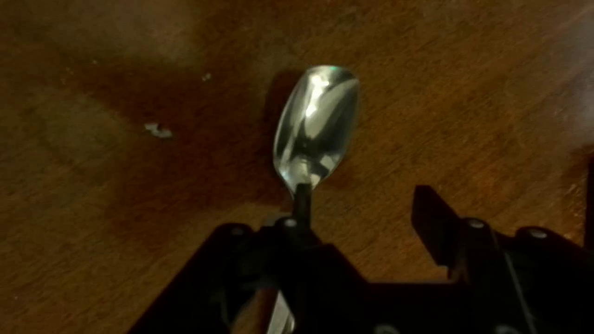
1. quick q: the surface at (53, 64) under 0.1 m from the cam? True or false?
False
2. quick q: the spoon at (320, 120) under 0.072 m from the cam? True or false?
False
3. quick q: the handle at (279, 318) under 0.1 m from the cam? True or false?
False
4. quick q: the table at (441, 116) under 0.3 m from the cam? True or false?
True
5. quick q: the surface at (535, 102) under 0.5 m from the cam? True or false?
True
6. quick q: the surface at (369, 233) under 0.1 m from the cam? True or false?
False
